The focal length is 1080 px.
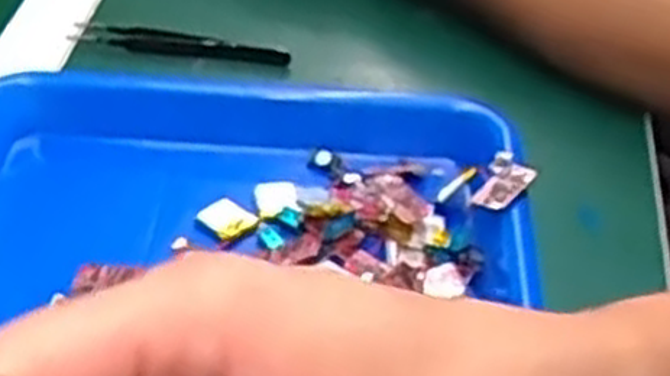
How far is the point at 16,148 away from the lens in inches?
19.58

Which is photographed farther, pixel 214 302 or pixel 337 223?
pixel 337 223

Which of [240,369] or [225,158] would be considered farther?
[225,158]

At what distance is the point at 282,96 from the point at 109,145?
8.4cm

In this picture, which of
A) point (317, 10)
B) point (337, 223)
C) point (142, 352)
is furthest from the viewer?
point (317, 10)

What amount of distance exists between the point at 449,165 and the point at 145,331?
317 mm

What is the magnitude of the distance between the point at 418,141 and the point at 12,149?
186mm

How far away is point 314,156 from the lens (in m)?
0.499

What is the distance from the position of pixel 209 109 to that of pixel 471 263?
0.476 ft

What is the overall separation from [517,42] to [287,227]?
0.194 m

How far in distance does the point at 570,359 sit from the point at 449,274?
20.3cm

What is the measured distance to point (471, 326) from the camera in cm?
21.4

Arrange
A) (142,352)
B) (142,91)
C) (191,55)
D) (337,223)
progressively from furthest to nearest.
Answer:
(191,55) > (142,91) > (337,223) > (142,352)

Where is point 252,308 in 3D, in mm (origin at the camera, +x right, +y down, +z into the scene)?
(-15, 22, 195)

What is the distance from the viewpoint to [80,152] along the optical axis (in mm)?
503

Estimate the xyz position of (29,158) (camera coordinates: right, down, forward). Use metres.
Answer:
(-0.142, -0.014, 0.500)

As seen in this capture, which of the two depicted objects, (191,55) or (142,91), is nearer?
(142,91)

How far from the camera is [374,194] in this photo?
45.9 cm

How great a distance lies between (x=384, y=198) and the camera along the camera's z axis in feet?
1.503

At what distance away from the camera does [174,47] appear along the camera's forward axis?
567 mm

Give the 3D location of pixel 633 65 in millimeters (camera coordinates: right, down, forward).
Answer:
(143, -58, 526)

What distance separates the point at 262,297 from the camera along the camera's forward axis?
196 millimetres

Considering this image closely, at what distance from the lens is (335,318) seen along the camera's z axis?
0.655ft
